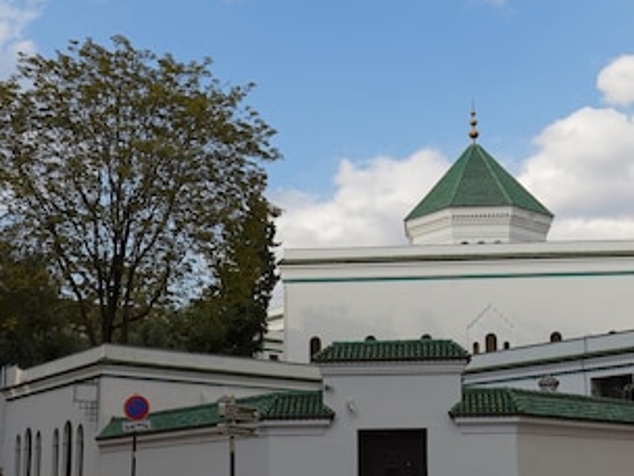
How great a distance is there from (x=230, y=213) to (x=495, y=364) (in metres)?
10.8

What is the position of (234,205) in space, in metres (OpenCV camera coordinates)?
(-2.90, -1.12, 33.98)

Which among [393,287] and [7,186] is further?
[393,287]

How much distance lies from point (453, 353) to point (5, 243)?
60.6 feet

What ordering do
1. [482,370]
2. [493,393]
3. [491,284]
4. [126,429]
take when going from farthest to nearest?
[491,284] > [482,370] > [126,429] > [493,393]

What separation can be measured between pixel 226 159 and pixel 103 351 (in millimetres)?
9403

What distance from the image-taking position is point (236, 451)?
20962 millimetres

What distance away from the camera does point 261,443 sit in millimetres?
20060

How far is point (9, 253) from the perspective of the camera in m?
32.3

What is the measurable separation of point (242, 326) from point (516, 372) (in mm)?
18009

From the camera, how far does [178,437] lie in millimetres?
23177

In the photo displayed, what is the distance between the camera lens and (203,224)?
33.7 meters

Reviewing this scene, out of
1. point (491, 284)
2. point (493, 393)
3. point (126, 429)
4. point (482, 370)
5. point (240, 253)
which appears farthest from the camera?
point (491, 284)

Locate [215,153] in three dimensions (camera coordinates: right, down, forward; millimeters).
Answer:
(-3494, -2899, 33544)

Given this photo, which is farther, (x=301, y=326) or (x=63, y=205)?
(x=301, y=326)

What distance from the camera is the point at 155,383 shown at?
27715 millimetres

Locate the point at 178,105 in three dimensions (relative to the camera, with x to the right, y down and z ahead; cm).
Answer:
(-464, -441, 3267)

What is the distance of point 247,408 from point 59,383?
11.8m

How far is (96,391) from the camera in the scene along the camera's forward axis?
26838mm

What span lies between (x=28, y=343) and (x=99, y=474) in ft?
55.3

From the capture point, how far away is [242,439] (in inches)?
817

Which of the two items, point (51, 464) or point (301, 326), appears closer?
point (51, 464)

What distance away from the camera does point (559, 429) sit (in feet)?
65.5
